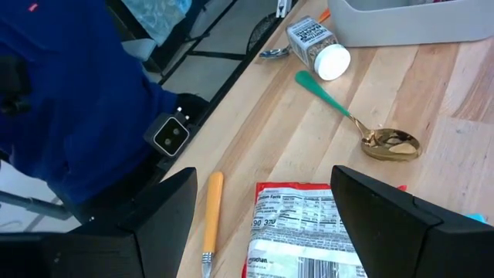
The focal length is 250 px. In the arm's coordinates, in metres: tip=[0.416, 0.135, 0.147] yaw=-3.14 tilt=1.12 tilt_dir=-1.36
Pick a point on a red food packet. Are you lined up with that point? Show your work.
Red food packet: pixel (304, 231)
Going straight down, the gripper lands at: (322, 256)
Offset right in the picture ≈ -0.011 m
Offset up in the picture ≈ 0.021 m
Picture right, in the arm's axes = (cos(yaw), sin(yaw)) = (cos(-3.14), sin(-3.14)) = (-1.000, -0.002)
Picture up, in the arm's axes = (-sin(yaw), cos(yaw)) = (0.002, -1.000)
Move = offset right × picture right + offset up × picture up = -0.011 × (-1.000, -0.002) + 0.021 × (0.002, -1.000) = (0.011, -0.021) m
New position = tip + move = (0.416, 0.135) + (0.011, -0.021) = (0.427, 0.114) m
Length of the move = √(0.011² + (-0.021)²) = 0.024 m
Lined up (within 0.02 m)? 0.024 ≥ 0.02, so no
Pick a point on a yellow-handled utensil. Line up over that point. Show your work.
Yellow-handled utensil: pixel (210, 216)
Going straight down, the gripper lands at: (322, 256)
Offset right in the picture ≈ -0.114 m
Offset up in the picture ≈ 0.058 m
Picture right, in the arm's axes = (cos(yaw), sin(yaw)) = (cos(-3.14), sin(-3.14)) = (-1.000, -0.002)
Picture up, in the arm's axes = (-sin(yaw), cos(yaw)) = (0.002, -1.000)
Move = offset right × picture right + offset up × picture up = -0.114 × (-1.000, -0.002) + 0.058 × (0.002, -1.000) = (0.114, -0.058) m
New position = tip + move = (0.416, 0.135) + (0.114, -0.058) = (0.530, 0.077) m
Length of the move = √(0.114² + (-0.058)²) = 0.128 m
Lined up before moving (within 0.02 m)? 0.128 ≥ 0.02, so no
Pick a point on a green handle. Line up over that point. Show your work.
Green handle: pixel (331, 100)
Going straight down, the gripper lands at: (322, 256)
Offset right in the picture ≈ 0.043 m
Offset up in the picture ≈ 0.182 m
Picture right, in the arm's axes = (cos(yaw), sin(yaw)) = (cos(-3.14), sin(-3.14)) = (-1.000, -0.002)
Picture up, in the arm's axes = (-sin(yaw), cos(yaw)) = (0.002, -1.000)
Move = offset right × picture right + offset up × picture up = 0.043 × (-1.000, -0.002) + 0.182 × (0.002, -1.000) = (-0.043, -0.182) m
New position = tip + move = (0.416, 0.135) + (-0.043, -0.182) = (0.373, -0.047) m
Length of the move = √((-0.043)² + (-0.182)²) = 0.187 m
Lined up before moving (within 0.02 m)? 0.187 ≥ 0.02, so no
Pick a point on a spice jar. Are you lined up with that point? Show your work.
Spice jar: pixel (316, 45)
Going straight down, the gripper lands at: (322, 256)
Offset right in the picture ≈ 0.045 m (measured in the arm's xy plane; from this camera angle, the point appears left of the landing spot)
Offset up in the picture ≈ 0.245 m
Picture right, in the arm's axes = (cos(yaw), sin(yaw)) = (cos(-3.14), sin(-3.14)) = (-1.000, -0.002)
Picture up, in the arm's axes = (-sin(yaw), cos(yaw)) = (0.002, -1.000)
Move = offset right × picture right + offset up × picture up = 0.045 × (-1.000, -0.002) + 0.245 × (0.002, -1.000) = (-0.045, -0.245) m
New position = tip + move = (0.416, 0.135) + (-0.045, -0.245) = (0.371, -0.110) m
Length of the move = √((-0.045)² + (-0.245)²) = 0.249 m
Lined up (within 0.02 m)? 0.249 ≥ 0.02, so no
